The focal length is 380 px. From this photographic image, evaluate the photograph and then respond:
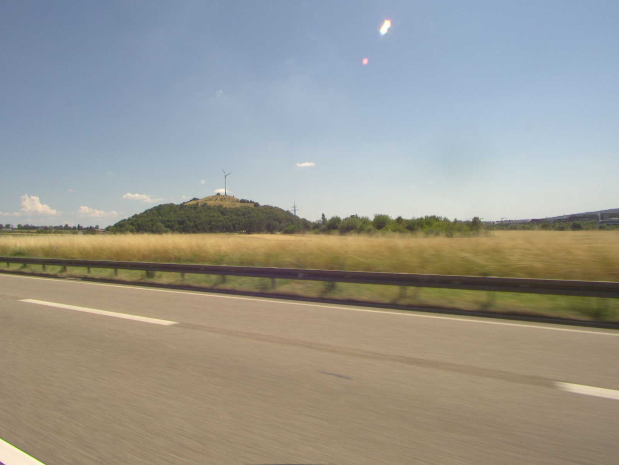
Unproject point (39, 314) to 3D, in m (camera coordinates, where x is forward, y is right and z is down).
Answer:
(7.86, -5.83, 1.71)

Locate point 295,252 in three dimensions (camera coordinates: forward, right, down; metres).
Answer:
(14.83, -0.55, 0.73)

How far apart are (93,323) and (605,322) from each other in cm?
970

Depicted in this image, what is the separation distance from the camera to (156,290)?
40.7ft

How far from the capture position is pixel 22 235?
1232 inches

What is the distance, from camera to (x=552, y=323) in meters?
7.69

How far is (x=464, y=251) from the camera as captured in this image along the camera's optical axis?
1471 centimetres

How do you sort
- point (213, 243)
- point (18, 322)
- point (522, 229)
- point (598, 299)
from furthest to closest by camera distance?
point (213, 243)
point (522, 229)
point (598, 299)
point (18, 322)

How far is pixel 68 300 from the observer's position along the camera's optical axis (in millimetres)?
9883

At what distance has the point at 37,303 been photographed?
30.7ft

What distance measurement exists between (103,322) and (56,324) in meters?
0.81

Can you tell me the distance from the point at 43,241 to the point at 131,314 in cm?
2122

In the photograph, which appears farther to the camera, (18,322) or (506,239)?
(506,239)

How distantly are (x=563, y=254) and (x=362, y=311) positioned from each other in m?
6.30

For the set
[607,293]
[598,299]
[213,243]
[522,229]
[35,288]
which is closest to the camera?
[607,293]

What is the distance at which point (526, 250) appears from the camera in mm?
11985

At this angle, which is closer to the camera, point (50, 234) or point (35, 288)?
point (35, 288)

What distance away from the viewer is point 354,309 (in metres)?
9.12

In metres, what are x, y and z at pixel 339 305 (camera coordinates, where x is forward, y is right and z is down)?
(9.60, 0.73, 1.78)

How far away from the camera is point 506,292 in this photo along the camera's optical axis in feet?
27.3

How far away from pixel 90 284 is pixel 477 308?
42.9ft

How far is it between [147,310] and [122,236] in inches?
682

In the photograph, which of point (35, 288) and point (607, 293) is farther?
point (35, 288)
